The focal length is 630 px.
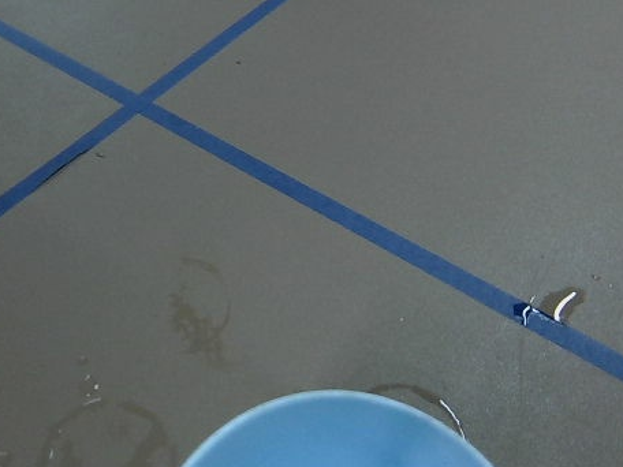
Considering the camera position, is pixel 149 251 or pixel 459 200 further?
pixel 459 200

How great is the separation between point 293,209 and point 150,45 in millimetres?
142

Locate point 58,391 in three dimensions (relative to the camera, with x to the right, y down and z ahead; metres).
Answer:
(-0.093, 0.058, 0.222)

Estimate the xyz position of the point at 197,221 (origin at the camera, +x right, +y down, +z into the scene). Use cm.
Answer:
(-5.0, -0.5, 27.3)

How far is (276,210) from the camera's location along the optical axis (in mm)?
278

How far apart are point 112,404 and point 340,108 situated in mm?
180

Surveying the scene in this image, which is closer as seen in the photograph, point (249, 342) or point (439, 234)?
point (249, 342)

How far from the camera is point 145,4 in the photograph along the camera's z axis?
1.222 feet

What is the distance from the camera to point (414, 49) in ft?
1.147

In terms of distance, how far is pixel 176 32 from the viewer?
1.169 feet

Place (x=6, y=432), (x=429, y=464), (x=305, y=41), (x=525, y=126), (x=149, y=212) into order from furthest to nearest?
(x=305, y=41) → (x=525, y=126) → (x=149, y=212) → (x=6, y=432) → (x=429, y=464)

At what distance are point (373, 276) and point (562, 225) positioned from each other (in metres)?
0.086

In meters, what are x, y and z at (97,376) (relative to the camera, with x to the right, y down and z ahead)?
(-0.079, 0.053, 0.227)

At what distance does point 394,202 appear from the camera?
28.2cm

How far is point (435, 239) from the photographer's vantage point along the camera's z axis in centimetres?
27.0

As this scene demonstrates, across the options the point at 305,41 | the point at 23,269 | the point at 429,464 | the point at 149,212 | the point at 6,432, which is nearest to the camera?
the point at 429,464

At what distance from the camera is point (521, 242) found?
0.271 metres

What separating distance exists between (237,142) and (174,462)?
15.4 centimetres

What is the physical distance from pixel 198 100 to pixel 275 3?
0.092 metres

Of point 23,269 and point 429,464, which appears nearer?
point 429,464

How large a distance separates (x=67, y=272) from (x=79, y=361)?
42mm

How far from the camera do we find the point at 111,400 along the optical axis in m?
0.221

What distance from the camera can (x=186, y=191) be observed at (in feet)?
0.930
